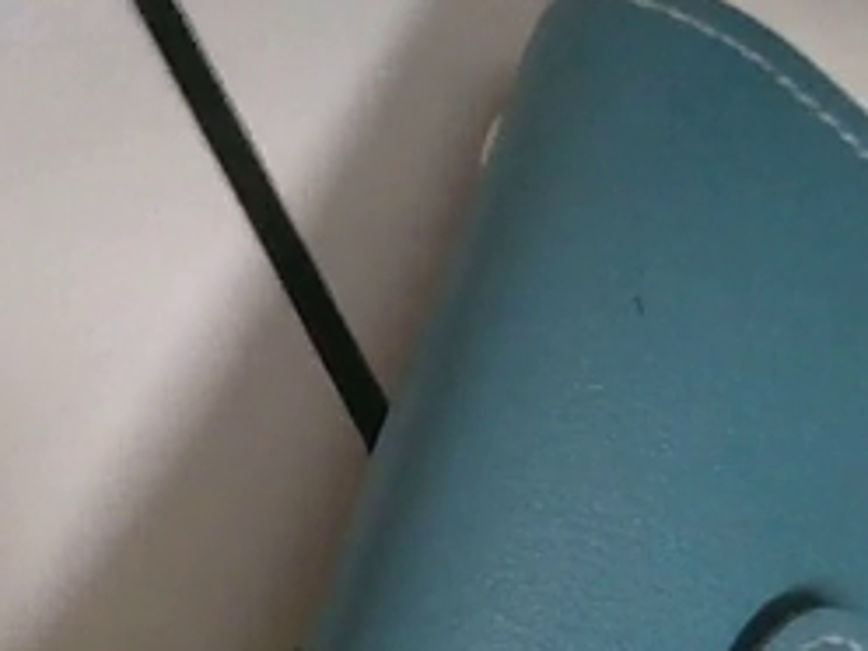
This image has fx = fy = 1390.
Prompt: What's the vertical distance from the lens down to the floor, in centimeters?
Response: It's 10.9 cm up.

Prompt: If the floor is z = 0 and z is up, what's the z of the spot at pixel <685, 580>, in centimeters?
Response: Its height is 2.2 cm.

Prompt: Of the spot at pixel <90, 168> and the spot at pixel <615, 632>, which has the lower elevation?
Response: The spot at pixel <90, 168> is lower.

